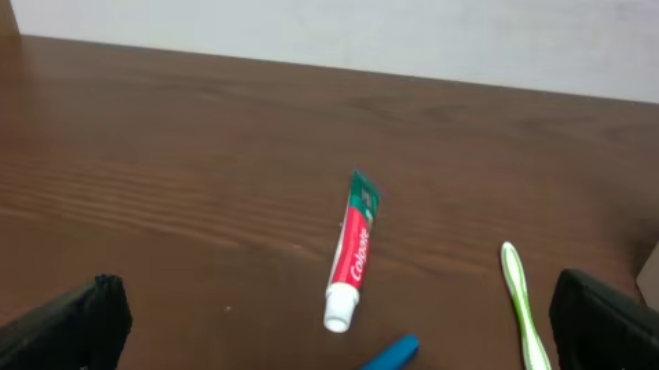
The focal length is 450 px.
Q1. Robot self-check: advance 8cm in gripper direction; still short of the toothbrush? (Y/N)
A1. Y.

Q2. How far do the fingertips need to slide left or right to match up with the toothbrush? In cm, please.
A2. right: 13.0

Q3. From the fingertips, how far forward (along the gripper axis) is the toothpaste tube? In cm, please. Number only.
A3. 18.1

